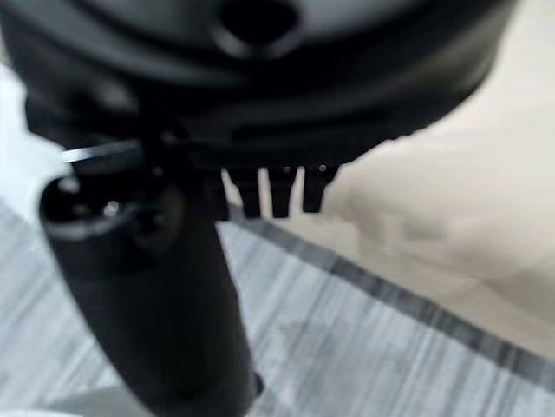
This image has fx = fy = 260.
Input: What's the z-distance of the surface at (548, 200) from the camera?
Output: Looks like 16.0 cm.
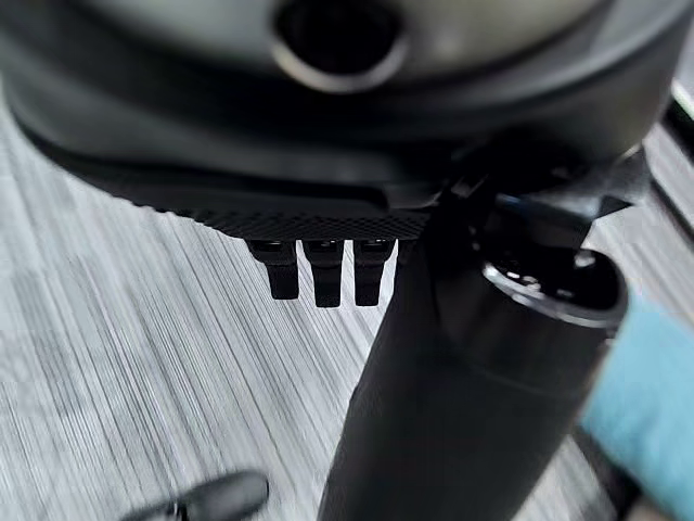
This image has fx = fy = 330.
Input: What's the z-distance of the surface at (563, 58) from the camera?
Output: Looks like 4.5 cm.
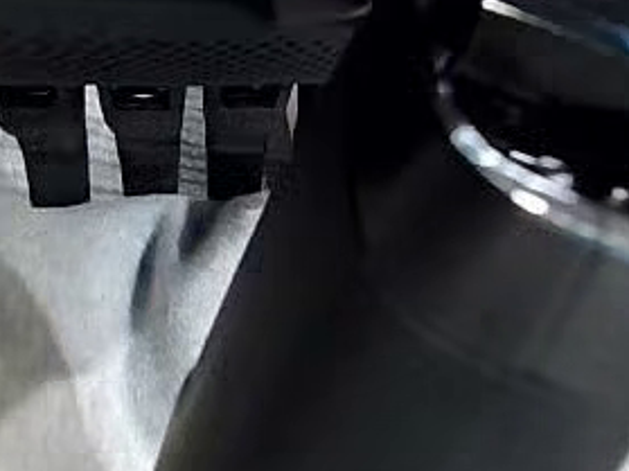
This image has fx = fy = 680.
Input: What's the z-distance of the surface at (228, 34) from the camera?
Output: Looks like 7.1 cm.
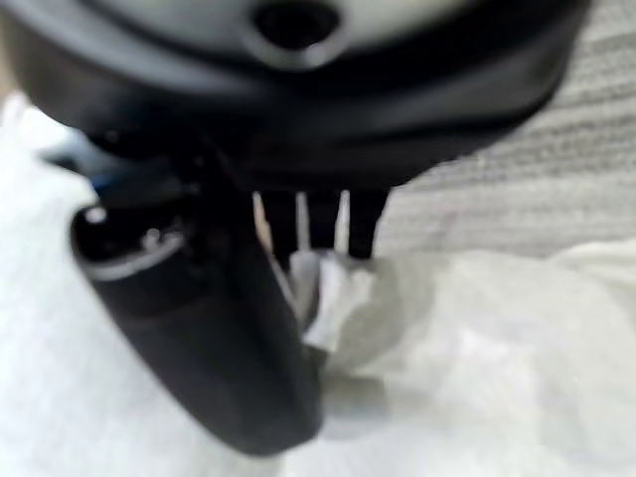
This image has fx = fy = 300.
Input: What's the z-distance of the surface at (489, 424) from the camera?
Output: Looks like 10.4 cm.
